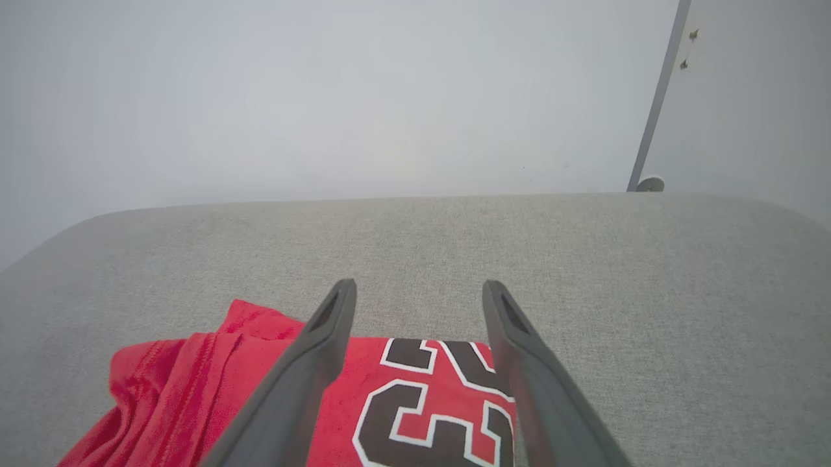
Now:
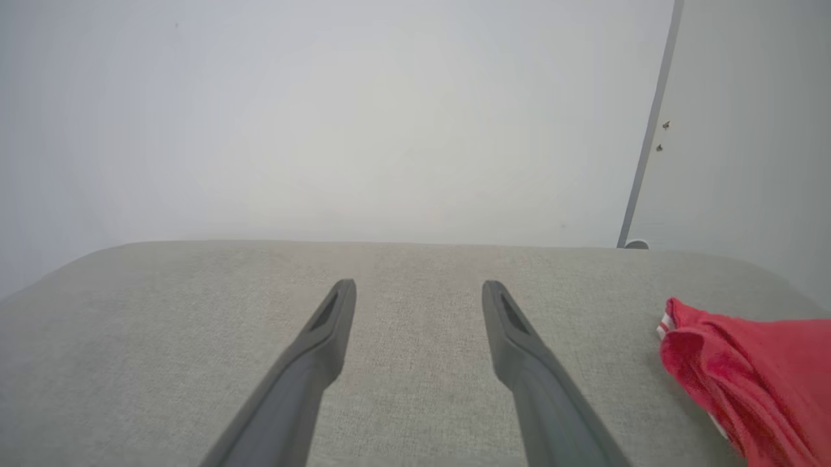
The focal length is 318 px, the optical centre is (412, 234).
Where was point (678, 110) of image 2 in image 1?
[710, 15]
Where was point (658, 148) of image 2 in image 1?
[682, 65]
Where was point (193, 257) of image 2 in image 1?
[157, 229]
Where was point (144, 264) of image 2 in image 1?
[110, 241]
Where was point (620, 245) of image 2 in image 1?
[632, 186]
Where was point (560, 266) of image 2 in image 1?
[555, 221]
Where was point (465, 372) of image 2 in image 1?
hidden
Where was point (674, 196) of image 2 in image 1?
[696, 125]
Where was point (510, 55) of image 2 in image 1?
out of view
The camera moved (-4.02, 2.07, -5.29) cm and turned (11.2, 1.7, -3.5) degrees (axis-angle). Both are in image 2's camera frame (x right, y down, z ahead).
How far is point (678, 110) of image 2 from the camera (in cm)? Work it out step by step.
In image 1: (710, 15)
Lens distortion: too large to triangulate
Depth ≈ 46.7 cm
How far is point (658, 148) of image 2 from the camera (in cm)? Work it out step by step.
In image 1: (682, 65)
Lens distortion: too large to triangulate
Depth ≈ 49.6 cm
